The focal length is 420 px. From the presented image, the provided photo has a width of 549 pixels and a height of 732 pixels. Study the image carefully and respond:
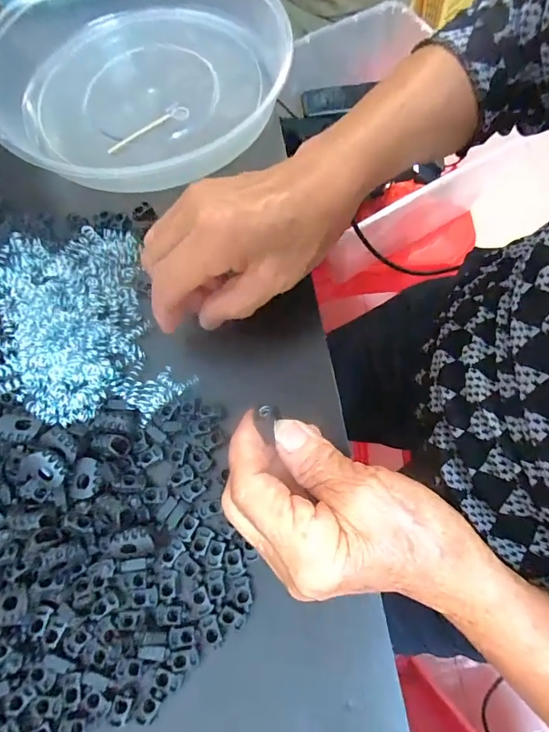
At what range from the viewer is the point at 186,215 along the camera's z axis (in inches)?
8.58

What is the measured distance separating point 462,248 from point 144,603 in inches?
22.44

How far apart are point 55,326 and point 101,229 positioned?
8.0cm

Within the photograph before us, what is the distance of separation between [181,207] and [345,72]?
0.526 meters

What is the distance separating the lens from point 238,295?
234 mm

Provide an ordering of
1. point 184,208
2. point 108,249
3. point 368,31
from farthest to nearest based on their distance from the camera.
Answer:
1. point 368,31
2. point 108,249
3. point 184,208

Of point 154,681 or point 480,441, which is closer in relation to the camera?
point 154,681

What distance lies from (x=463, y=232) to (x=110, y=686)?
24.52 inches

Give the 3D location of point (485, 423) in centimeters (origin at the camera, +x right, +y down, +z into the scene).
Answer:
(14.0, 3.8, 26.7)

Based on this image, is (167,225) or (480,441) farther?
(480,441)

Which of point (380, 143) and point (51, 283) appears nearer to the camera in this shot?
point (380, 143)

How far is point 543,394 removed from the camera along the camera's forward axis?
0.228 meters

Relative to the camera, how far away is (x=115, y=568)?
230mm

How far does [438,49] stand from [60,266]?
27.8cm

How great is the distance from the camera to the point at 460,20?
246 mm

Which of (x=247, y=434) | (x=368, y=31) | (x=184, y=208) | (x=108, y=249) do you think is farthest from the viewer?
(x=368, y=31)

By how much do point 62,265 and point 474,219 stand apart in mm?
533

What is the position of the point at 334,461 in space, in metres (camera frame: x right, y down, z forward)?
(0.028, 0.044, 0.193)

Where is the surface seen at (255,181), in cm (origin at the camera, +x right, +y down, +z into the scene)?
(-0.9, -9.5, 21.3)

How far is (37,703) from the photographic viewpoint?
0.219 meters

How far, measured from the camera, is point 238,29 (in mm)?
363

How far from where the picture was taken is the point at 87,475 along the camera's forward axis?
0.244 metres

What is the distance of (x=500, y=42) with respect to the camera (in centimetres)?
23.9
